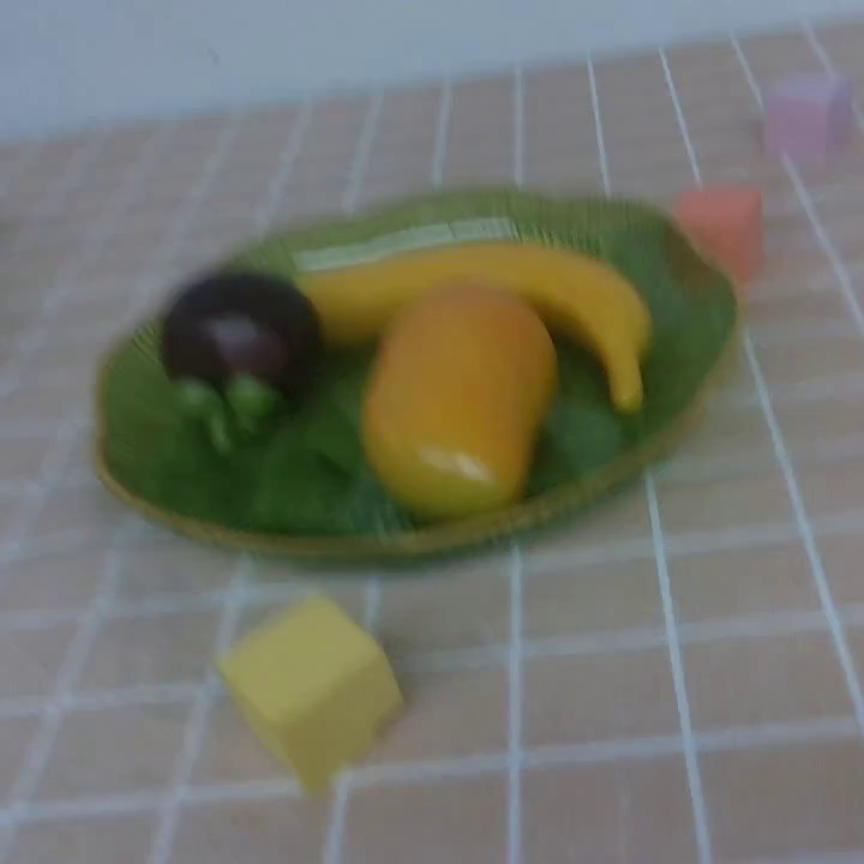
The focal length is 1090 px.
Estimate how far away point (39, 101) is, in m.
0.77
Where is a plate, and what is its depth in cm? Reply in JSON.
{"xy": [286, 499], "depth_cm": 41.1}
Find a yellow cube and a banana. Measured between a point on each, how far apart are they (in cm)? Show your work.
Yellow cube: pixel (307, 673), depth: about 29.7 cm
Banana: pixel (591, 307), depth: about 42.6 cm
Offset in the image plane: about 14.3 cm
Depth offset = 42.6 - 29.7 = 12.9 cm
Total distance = sqrt(offset in the image plane^2 + depth offset^2) = sqrt(14.3^2 + 12.9^2) = 19.3 cm
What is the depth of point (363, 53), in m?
0.76
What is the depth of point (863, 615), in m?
0.33
